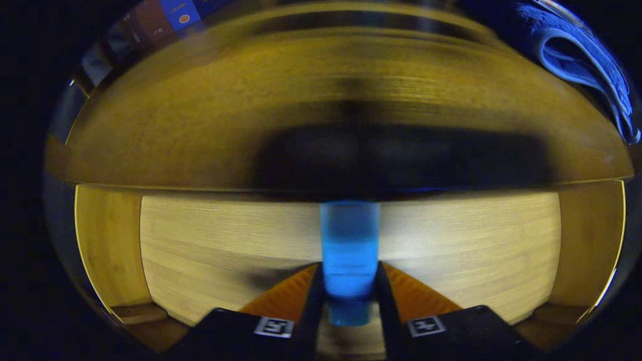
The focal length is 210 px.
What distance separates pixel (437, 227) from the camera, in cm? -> Its depth is about 12.7 cm.
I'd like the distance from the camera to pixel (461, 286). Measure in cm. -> It's 11.7 cm away.
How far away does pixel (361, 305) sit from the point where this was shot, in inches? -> Somewhere near 4.2 in.
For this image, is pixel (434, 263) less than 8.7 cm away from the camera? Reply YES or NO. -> NO
